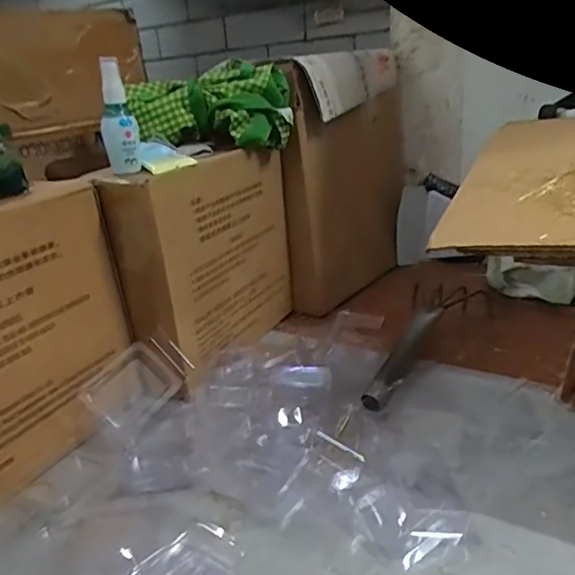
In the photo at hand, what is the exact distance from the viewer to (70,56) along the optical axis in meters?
0.780

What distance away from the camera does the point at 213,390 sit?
597mm

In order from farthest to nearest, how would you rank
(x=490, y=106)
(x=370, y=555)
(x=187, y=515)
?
(x=490, y=106) > (x=187, y=515) > (x=370, y=555)

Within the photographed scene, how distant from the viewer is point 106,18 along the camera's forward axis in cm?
80.0

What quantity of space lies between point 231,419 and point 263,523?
0.118 m

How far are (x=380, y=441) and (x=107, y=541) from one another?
0.875 ft

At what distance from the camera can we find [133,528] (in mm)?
487

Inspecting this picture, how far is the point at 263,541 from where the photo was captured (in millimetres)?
471

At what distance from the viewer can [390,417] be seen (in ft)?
1.980

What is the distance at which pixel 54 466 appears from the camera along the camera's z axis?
0.593m

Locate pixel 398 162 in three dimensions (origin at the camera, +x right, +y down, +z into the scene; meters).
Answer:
(0.199, -0.223, 0.989)

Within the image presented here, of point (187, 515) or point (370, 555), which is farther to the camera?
point (187, 515)

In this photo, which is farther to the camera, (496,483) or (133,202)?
(133,202)

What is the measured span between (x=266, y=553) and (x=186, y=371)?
0.260 meters

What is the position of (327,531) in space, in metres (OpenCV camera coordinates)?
(0.034, 0.205, 0.464)

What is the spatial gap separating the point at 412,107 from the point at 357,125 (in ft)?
0.694

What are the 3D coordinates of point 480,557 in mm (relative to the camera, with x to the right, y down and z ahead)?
(150, 210, 430)

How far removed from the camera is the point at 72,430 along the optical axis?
60.4 centimetres

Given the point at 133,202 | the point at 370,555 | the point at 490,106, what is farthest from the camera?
the point at 490,106

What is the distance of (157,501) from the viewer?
521mm

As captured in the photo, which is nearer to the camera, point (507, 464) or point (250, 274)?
point (507, 464)

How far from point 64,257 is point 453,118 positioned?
747 millimetres

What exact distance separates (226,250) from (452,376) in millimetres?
325
